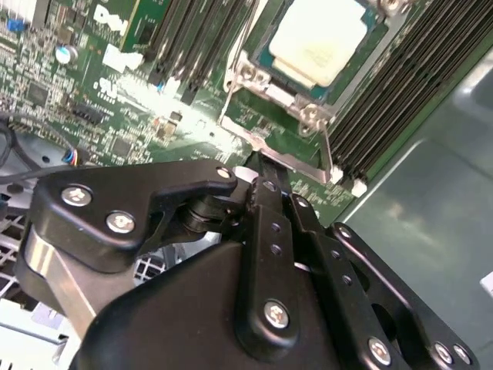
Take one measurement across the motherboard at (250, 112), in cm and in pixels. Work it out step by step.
Real size ~ 25.6 cm
Opposite edges: (18, 112), (418, 112)
Apparent size = 418 - 18 = 400 px
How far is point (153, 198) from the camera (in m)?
0.08
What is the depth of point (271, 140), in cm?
20.4
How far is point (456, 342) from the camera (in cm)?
8.6
